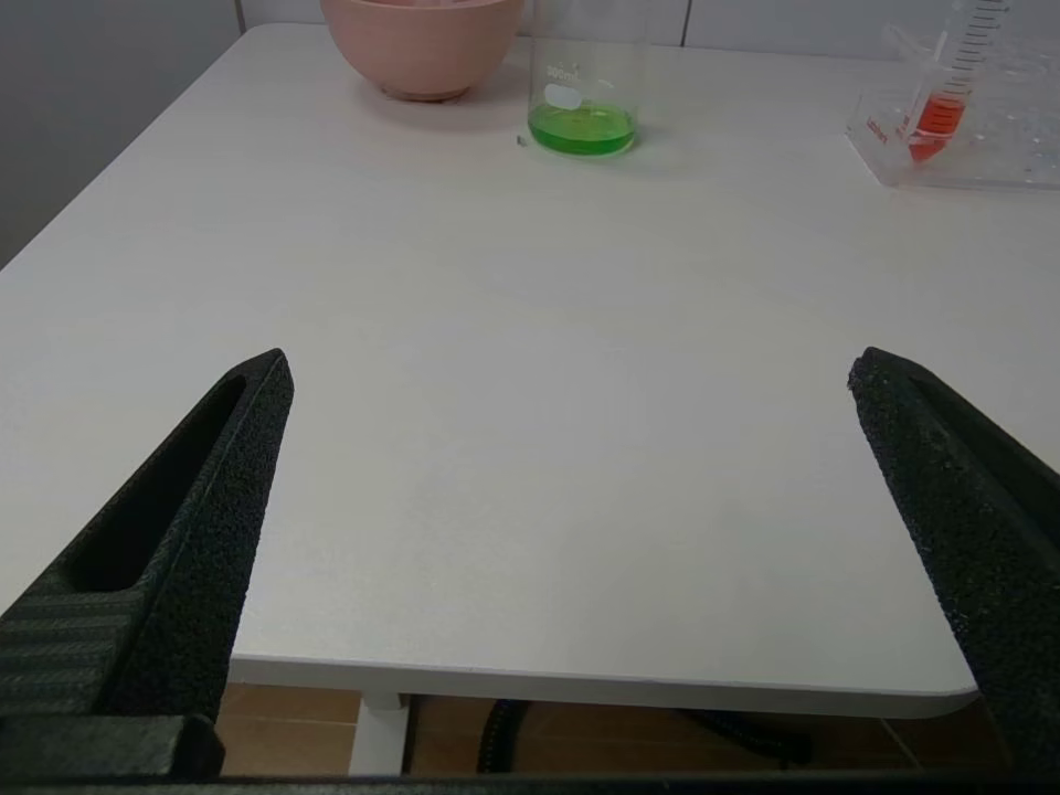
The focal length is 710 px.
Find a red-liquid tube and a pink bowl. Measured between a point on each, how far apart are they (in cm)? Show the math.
Red-liquid tube: pixel (947, 82), depth ≈ 43.2 cm
Pink bowl: pixel (423, 45), depth ≈ 47.3 cm
Offset in the image plane ≈ 32.9 cm
Depth offset = 47.3 - 43.2 = 4.1 cm
Straight-line distance = √(offset in the image plane² + depth offset²) = √(32.9² + 4.1²) = 33.2 cm
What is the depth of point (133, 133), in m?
0.756
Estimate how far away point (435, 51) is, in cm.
47.8
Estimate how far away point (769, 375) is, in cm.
32.3
